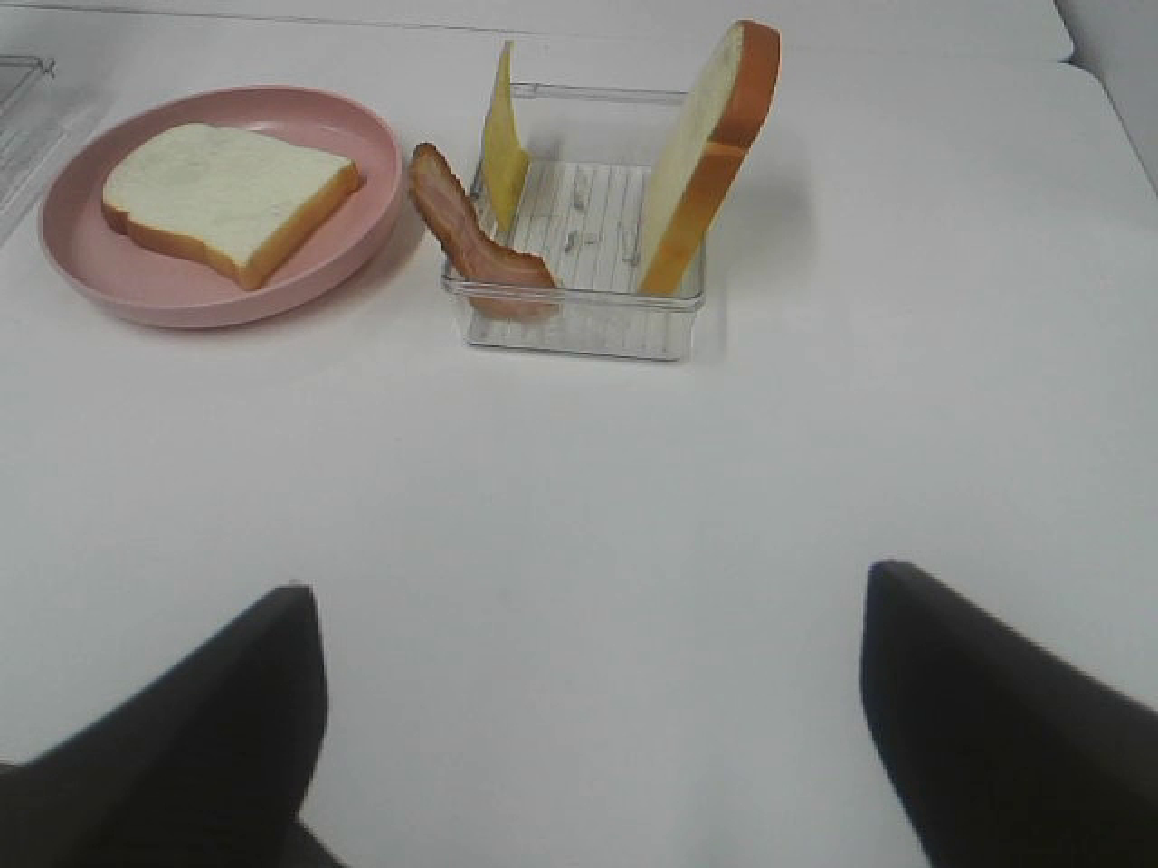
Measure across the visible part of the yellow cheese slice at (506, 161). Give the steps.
True span ≈ 10.5 cm
Edges: (506, 42), (506, 230)
Span in the image = 230 − 42 = 188 px
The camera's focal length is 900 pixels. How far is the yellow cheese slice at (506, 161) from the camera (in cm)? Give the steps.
Depth = focal length × true span / span in the image = 900 × 10.5 / 188 = 50.3 cm
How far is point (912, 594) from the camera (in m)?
0.107
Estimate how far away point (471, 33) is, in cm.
68.7
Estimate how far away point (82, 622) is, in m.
0.380
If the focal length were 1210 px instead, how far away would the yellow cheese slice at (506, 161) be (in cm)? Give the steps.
Depth = focal length × true span / span in the image = 1210 × 10.5 / 188 = 67.6 cm
